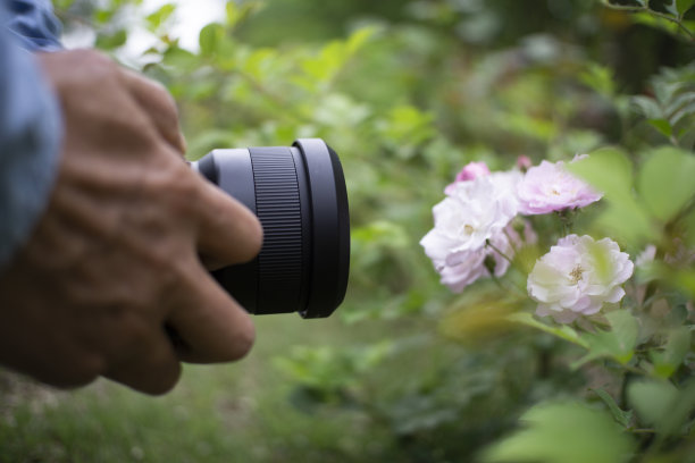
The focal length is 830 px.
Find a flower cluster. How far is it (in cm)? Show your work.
Pixel: (495, 237)
Endpoints: (438, 203), (625, 280)
Apparent span = sqrt((625 - 438)^2 + (280 - 203)^2) = 202 px
Real span ≈ 9.1 cm
Distance = focal length * real span / apparent span = 830 * 9.1 / 202 = 37.4 cm
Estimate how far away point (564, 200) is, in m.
0.361
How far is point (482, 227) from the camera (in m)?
0.377
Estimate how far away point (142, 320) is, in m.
0.305
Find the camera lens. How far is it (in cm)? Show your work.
Pixel: (287, 225)
Endpoints: (271, 148), (306, 316)
Apparent span = sqrt((306 - 271)^2 + (316 - 148)^2) = 172 px
Real span ≈ 7.9 cm
Distance = focal length * real span / apparent span = 830 * 7.9 / 172 = 38.1 cm
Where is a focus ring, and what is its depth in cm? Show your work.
Pixel: (277, 228)
Endpoints: (274, 148), (281, 311)
Apparent span = sqrt((281 - 274)^2 + (311 - 148)^2) = 163 px
Real span ≈ 7.5 cm
Distance = focal length * real span / apparent span = 830 * 7.5 / 163 = 38.2 cm
